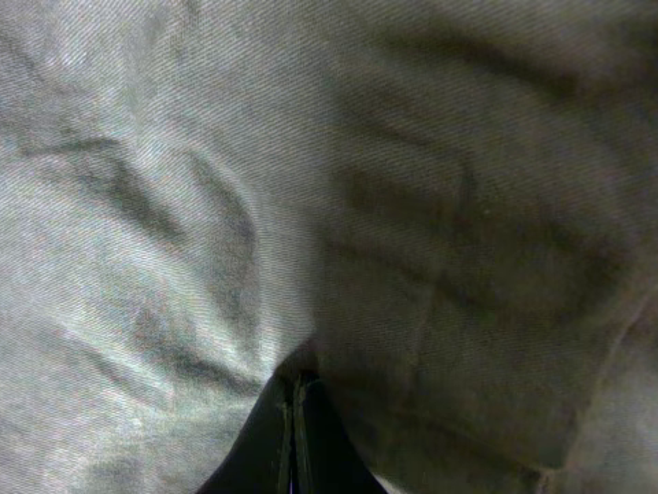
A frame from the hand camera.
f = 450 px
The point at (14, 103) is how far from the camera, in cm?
approximately 9.0cm
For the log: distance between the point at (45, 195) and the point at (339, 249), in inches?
approximately 2.7in
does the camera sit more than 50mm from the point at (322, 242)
yes
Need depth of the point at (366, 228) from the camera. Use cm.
approximately 8.7cm
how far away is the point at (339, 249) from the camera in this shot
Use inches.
approximately 3.5in
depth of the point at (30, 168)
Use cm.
approximately 9.4cm
